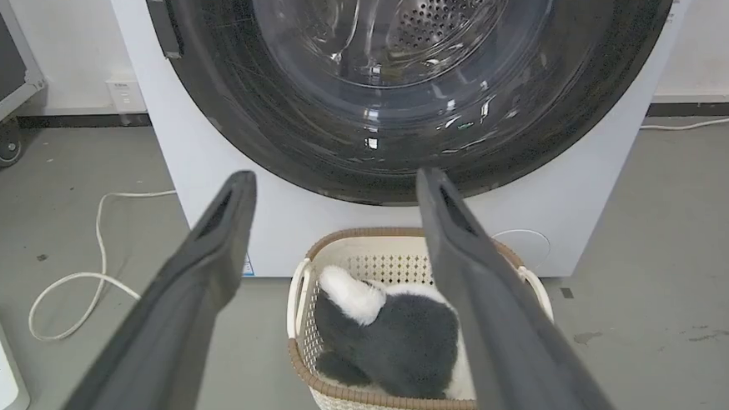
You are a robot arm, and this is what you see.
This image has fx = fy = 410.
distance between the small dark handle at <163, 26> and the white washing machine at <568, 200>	54.3 centimetres
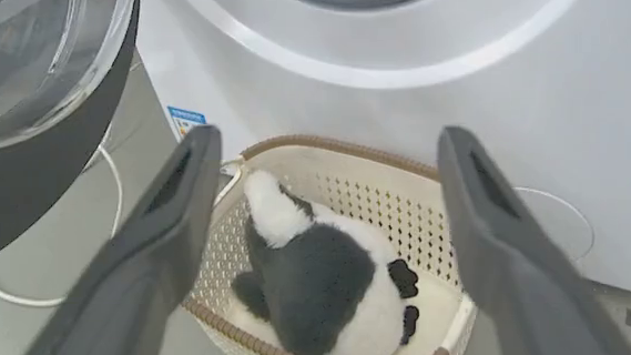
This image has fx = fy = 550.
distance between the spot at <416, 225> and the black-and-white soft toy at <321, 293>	14.3 centimetres
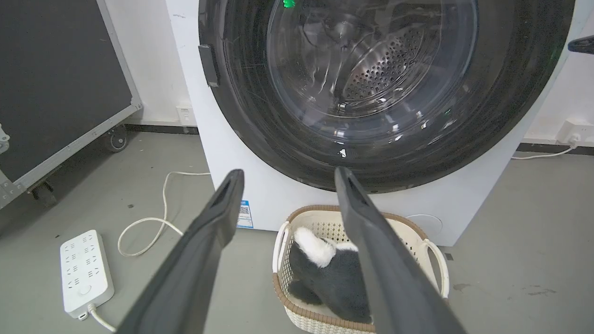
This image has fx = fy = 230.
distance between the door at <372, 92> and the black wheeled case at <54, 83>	97.3 centimetres
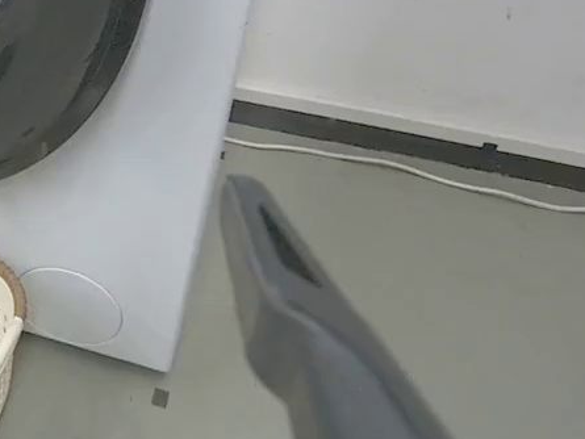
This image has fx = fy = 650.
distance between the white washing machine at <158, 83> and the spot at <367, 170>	66.9 centimetres
